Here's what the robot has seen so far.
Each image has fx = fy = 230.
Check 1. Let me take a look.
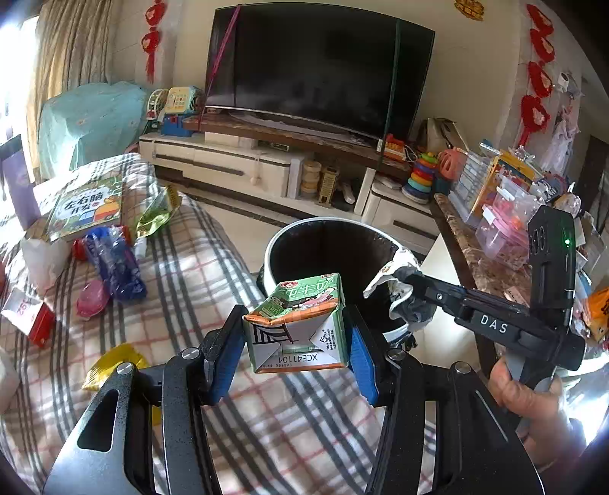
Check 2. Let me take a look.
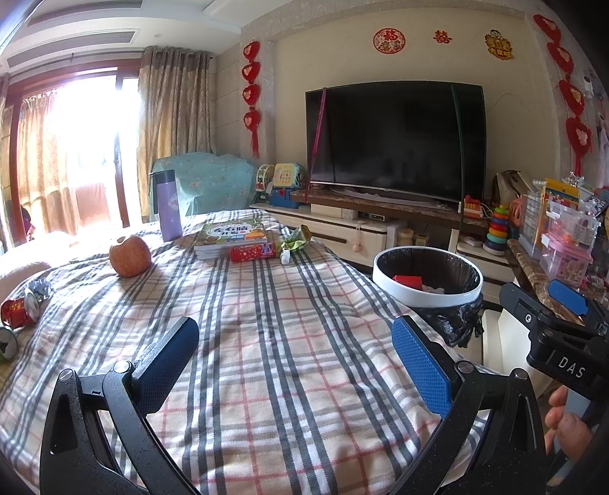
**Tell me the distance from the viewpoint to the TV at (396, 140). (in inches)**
46.2

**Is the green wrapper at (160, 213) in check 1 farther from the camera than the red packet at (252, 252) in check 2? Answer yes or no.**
No.

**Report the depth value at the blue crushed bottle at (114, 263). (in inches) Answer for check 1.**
7.3

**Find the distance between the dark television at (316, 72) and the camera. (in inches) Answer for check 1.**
36.4

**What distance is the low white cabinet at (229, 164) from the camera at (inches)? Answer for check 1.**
46.0

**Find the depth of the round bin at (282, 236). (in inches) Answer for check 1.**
11.8

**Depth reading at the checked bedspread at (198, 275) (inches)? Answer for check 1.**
9.9

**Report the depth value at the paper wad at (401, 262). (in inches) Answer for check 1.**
7.5

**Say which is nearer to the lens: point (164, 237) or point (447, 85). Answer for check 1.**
point (164, 237)

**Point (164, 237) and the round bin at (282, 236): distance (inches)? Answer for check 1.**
6.4

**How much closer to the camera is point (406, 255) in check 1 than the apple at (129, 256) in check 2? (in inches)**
7.2

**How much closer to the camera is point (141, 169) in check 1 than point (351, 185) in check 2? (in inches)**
41.8

